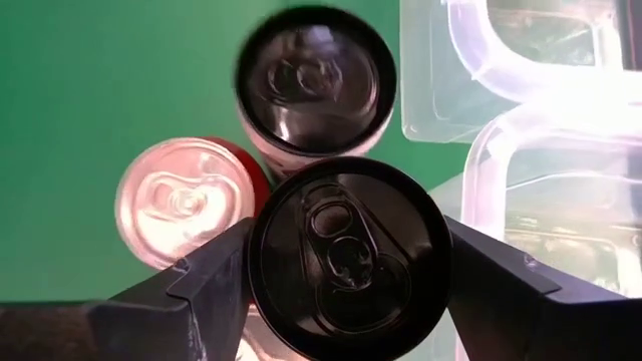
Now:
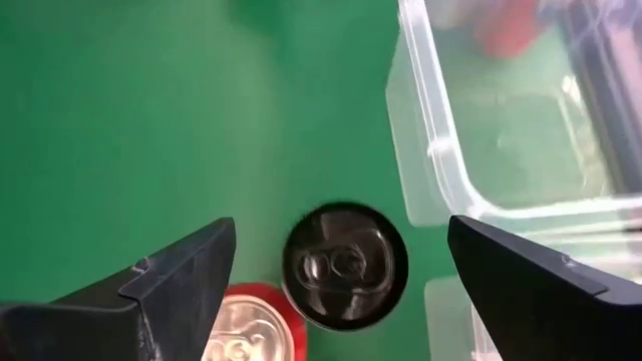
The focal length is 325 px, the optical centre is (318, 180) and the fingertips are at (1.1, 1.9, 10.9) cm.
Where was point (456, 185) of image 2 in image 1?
[472, 35]
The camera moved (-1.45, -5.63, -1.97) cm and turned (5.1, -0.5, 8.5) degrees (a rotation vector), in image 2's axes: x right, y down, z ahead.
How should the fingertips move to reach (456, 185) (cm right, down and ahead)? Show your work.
Match in image 1: (472, 35)
Lens distortion: small
Corrected for the turn = (472, 35) rotated by (-5.1, 0.5, -8.5) degrees = (449, 48)
Shift in y = 48 − 185 = -137 px
Pixels from centre = 48 − 180 = -132 px
Depth = (focal length × move down − pixels from centre × move ahead) ÷ shift = (325 × (-5.63) − (-132) × (-1.97)) ÷ (-137) = (-1829.75 − 260.04) ÷ (-137) = -2089.79 ÷ (-137) = 15.3 cm
Right of the camera = (x − centre x) × depth ÷ focal length = (456 − 318) × 15.3 ÷ 325 = 6.5 cm
Down from the camera = (y − centre y) × depth ÷ focal length = (185 − 180) × 15.3 ÷ 325 = 0.2 cm
Offset = (right, down, depth) − fingertips = (6.5, 0.2, 15.3) − (1.1, 1.9, 10.9) = (5.4, -1.7, 4.4) cm
Between the fingers? no
